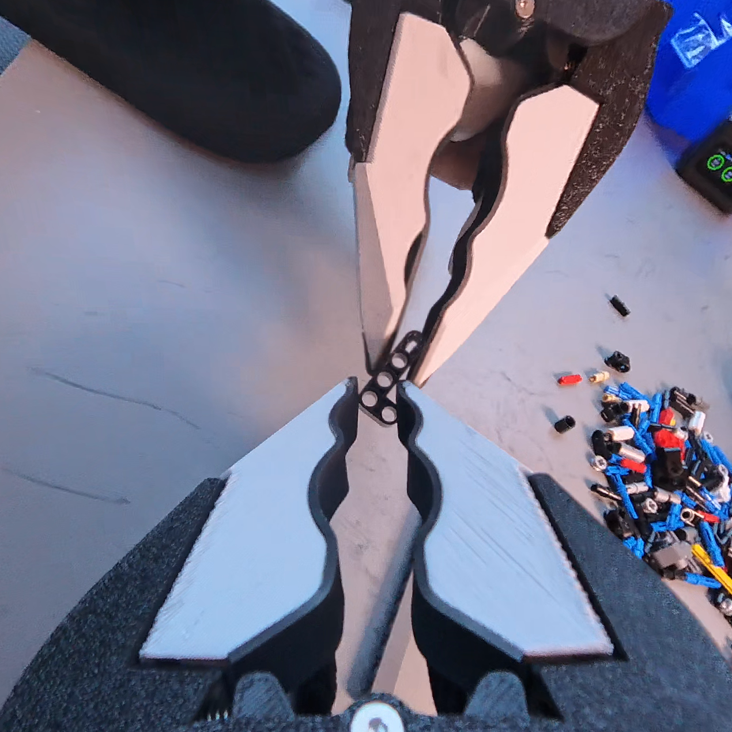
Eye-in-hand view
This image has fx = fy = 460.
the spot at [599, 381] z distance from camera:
27 cm
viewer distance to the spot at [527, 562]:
7 cm
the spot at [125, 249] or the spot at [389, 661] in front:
The spot at [389, 661]
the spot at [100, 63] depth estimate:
25 cm
